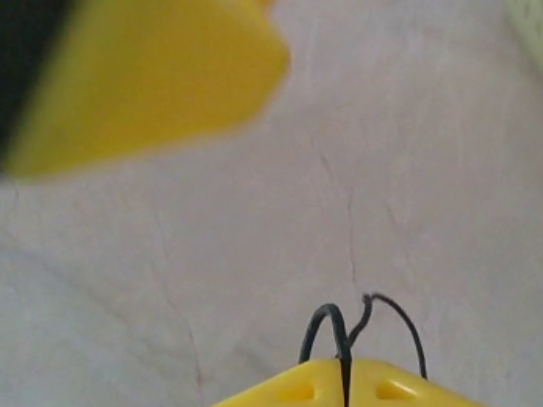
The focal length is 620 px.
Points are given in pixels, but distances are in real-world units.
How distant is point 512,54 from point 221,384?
218 mm

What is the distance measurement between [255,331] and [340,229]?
57 mm

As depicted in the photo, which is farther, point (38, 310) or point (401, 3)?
point (401, 3)

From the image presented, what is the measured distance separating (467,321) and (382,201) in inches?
2.57

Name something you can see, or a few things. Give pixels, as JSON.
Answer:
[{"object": "thin floppy black cable", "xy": [412, 329]}]

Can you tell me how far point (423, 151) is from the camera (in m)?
0.285

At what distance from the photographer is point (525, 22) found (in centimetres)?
29.7

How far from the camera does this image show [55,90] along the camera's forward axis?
2.72 inches

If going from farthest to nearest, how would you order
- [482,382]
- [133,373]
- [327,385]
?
[133,373], [482,382], [327,385]

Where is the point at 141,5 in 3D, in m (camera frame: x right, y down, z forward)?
(-0.014, -0.021, 0.065)

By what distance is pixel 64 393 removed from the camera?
250 millimetres

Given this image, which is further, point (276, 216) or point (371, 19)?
point (371, 19)

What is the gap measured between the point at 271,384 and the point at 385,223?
18.9cm

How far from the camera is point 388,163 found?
0.284m

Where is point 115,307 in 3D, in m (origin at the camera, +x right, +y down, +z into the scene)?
(-0.064, 0.043, 0.267)

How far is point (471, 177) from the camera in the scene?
0.895 ft

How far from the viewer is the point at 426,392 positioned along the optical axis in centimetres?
7.9

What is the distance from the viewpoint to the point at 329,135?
0.299m
